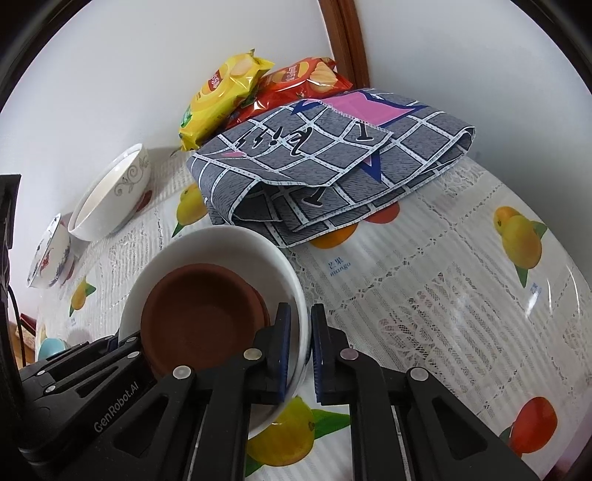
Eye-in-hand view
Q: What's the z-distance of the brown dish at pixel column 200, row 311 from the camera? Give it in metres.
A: Looks like 0.123 metres.
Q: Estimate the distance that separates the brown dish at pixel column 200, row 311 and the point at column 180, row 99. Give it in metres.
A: ~0.415 metres
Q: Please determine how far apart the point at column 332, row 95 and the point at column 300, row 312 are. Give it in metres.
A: About 0.291 metres, straight-line.
